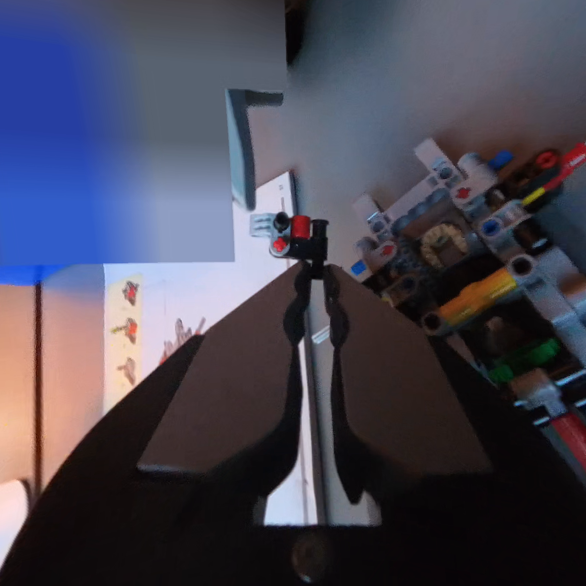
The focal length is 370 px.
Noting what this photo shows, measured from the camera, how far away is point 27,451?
0.38m

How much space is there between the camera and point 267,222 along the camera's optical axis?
14.2cm

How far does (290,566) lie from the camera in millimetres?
49

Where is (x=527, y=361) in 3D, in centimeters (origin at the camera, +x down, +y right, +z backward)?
(1.9, 6.7, -9.7)

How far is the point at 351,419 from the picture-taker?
7.2 cm

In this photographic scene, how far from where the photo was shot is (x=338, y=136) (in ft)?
0.64

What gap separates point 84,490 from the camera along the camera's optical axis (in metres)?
0.06

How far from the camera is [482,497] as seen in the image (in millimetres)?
58

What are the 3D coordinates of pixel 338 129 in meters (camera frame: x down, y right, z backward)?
(-0.087, 0.027, -0.195)

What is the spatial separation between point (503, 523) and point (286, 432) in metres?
0.04

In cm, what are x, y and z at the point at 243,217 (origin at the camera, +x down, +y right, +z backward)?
(-4.6, -2.8, -22.9)

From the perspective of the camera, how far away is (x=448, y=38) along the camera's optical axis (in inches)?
6.43

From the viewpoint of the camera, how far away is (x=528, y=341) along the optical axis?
10.3cm
